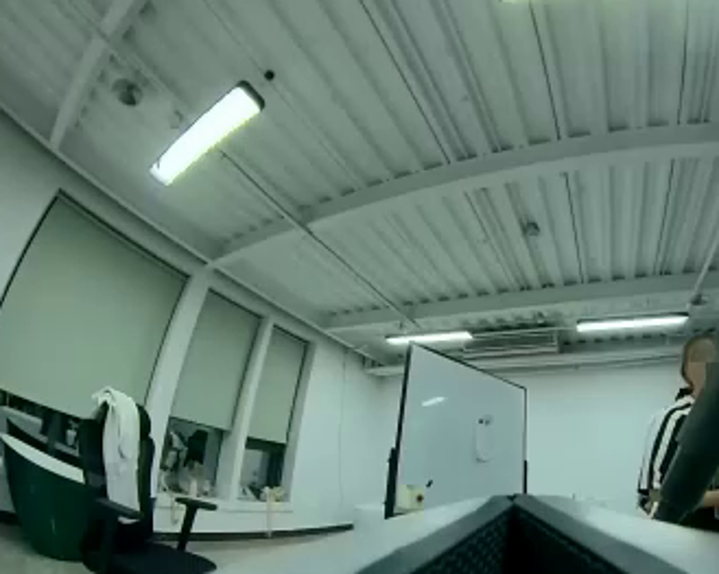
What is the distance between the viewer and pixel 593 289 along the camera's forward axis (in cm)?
264.2

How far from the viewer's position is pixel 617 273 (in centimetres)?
246.9

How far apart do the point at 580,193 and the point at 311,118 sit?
1843 mm

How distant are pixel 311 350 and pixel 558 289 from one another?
11.016 feet

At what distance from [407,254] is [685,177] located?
7.756 ft

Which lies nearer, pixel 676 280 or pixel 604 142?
pixel 604 142

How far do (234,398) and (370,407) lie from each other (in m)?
2.208

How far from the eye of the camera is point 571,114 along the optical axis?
59.98 inches

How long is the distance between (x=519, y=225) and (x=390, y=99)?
4.416ft

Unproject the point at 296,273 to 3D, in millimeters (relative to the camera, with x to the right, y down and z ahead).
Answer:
(-689, -145, 3847)

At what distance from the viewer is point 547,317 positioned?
344.7 cm

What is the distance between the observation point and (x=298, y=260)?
11.876 ft

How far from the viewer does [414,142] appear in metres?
2.069

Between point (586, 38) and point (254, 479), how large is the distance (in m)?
4.993

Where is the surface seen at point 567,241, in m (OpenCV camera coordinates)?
(1.656, -0.441, 2.358)

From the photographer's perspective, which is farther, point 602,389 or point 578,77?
point 602,389

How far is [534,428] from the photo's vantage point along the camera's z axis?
3.595 meters

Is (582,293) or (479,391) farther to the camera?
(582,293)

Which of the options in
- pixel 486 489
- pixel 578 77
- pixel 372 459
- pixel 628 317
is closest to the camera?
pixel 578 77

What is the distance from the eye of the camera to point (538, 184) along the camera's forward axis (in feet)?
6.603

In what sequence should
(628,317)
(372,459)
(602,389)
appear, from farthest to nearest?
1. (372,459)
2. (602,389)
3. (628,317)

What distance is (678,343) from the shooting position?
2711 mm

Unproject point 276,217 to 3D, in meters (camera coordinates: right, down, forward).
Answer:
(-0.728, -0.601, 3.071)
